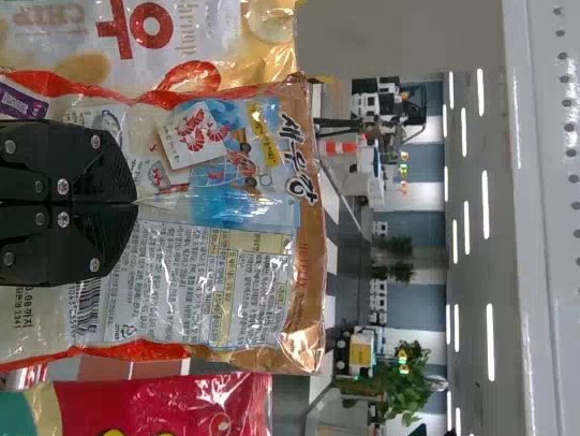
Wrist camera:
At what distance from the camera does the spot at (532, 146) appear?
It's about 24.7 centimeters away.
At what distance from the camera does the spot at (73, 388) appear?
It's about 25.2 centimeters away.
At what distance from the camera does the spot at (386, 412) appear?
It's about 666.7 centimeters away.
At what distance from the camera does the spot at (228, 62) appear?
It's about 30.3 centimeters away.
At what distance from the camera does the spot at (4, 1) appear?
It's about 25.2 centimeters away.
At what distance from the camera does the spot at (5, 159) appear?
It's about 11.1 centimeters away.
